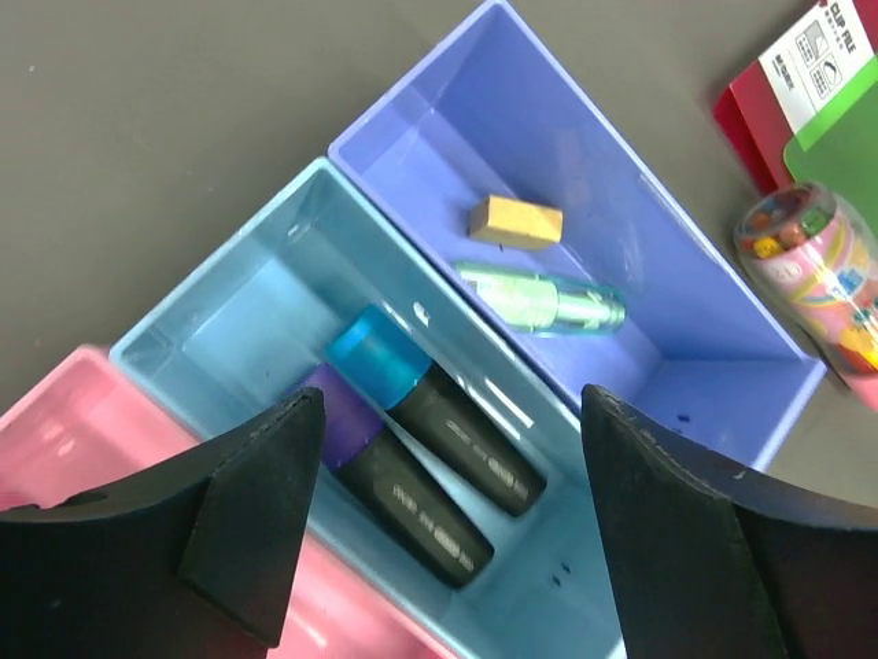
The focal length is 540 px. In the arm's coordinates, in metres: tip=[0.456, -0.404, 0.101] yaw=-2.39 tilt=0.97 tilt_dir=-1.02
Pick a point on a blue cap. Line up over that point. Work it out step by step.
Blue cap: at (373, 353)
Going straight down, the gripper lands at: (412, 391)
Gap right in the image: about -0.015 m
Gap up in the image: about 0.014 m
Image right, in the arm's axes = (cos(yaw), sin(yaw)) = (cos(-2.39), sin(-2.39)) = (-0.731, -0.683)
Image up, in the arm's axes = (-sin(yaw), cos(yaw)) = (0.683, -0.731)
Move = gap right * image right + gap up * image up = -0.015 * (-0.731, -0.683) + 0.014 * (0.683, -0.731) = (0.021, 0.000) m
Goal = tip + move = (0.456, -0.404) + (0.021, 0.000) = (0.477, -0.404) m
Distance to move = sqrt(0.021^2 + 0.000^2) = 0.021 m
Already lined up (within 0.02 m)? 0.021 >= 0.02, so no
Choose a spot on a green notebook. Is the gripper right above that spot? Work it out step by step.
Green notebook: at (833, 151)
Going straight down, the gripper lands at: (412, 391)
Gap right in the image: about 0.222 m
Gap up in the image: about 0.117 m
Image right, in the arm's axes = (cos(yaw), sin(yaw)) = (cos(-2.39), sin(-2.39)) = (-0.731, -0.683)
Image up, in the arm's axes = (-sin(yaw), cos(yaw)) = (0.683, -0.731)
Move = gap right * image right + gap up * image up = 0.222 * (-0.731, -0.683) + 0.117 * (0.683, -0.731) = (-0.082, -0.237) m
Goal = tip + move = (0.456, -0.404) + (-0.082, -0.237) = (0.374, -0.641) m
Distance to move = sqrt((-0.082)^2 + (-0.237)^2) = 0.251 m
Lined up (within 0.02 m)? 0.251 >= 0.02, so no
